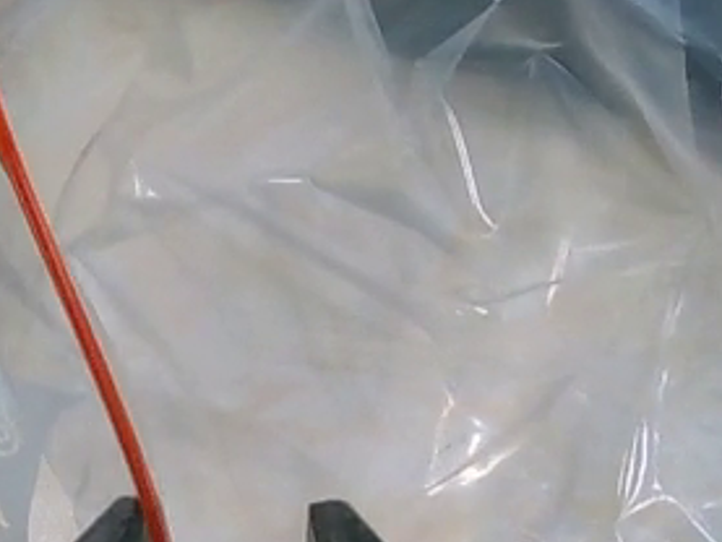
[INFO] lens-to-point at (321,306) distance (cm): 35.0
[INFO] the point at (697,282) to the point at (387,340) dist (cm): 9.9
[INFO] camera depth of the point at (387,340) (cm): 34.2
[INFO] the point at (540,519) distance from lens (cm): 31.1
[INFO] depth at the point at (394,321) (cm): 34.4
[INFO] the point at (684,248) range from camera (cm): 33.8
